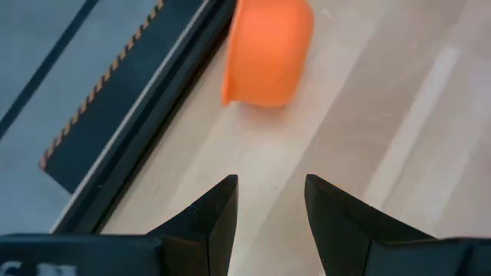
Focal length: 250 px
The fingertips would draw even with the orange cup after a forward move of 4 cm.
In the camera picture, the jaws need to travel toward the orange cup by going up.
